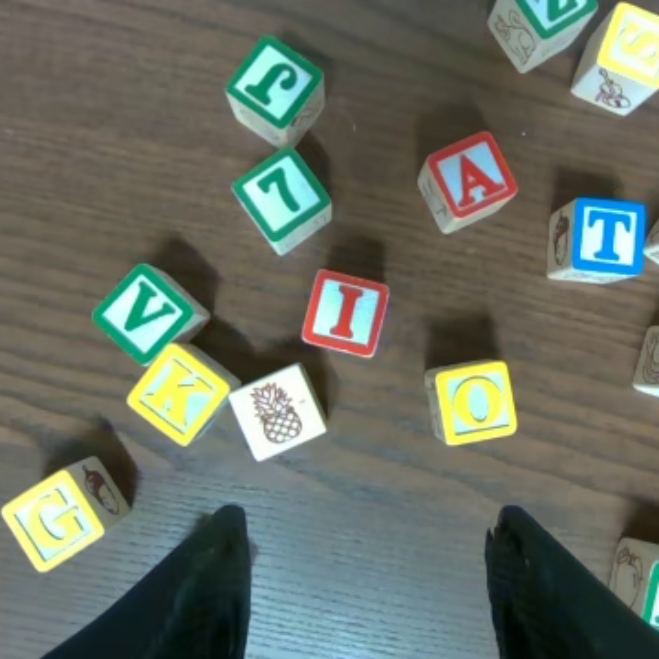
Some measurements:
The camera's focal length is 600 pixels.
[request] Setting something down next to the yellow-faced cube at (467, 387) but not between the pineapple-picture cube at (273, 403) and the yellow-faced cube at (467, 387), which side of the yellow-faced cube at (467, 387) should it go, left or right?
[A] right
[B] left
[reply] [A]
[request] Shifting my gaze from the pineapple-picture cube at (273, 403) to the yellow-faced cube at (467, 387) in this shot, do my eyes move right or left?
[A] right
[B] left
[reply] [A]
